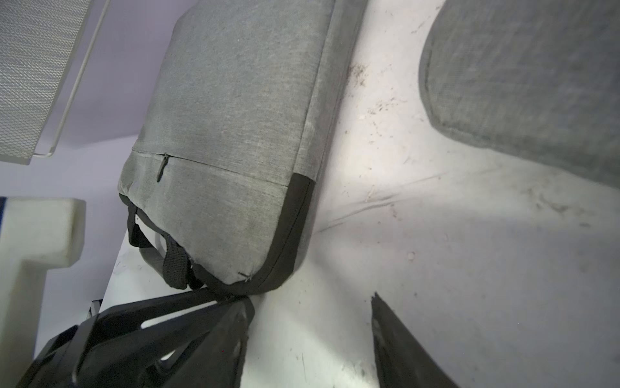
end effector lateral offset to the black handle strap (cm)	11 left
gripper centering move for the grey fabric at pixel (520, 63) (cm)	7 right, 9 up
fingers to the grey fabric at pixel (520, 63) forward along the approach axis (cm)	2
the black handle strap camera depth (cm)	19
